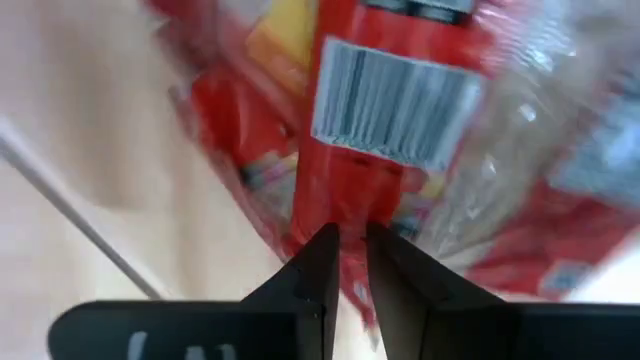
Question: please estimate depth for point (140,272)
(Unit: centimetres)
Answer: 15.7

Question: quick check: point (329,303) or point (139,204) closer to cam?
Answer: point (329,303)

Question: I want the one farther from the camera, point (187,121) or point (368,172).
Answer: point (187,121)

